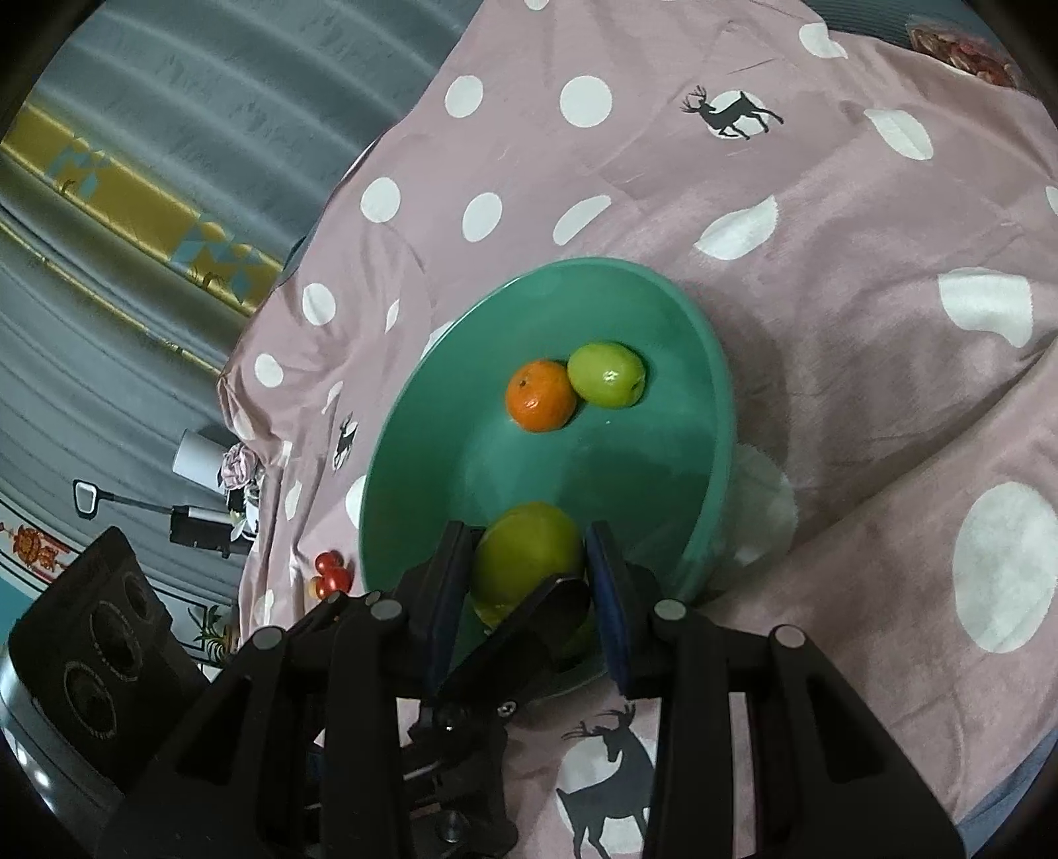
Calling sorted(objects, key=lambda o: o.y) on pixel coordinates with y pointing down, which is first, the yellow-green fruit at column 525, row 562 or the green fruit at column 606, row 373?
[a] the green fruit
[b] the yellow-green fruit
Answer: a
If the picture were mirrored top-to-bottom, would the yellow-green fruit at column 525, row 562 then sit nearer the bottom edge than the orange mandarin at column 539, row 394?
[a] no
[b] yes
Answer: a
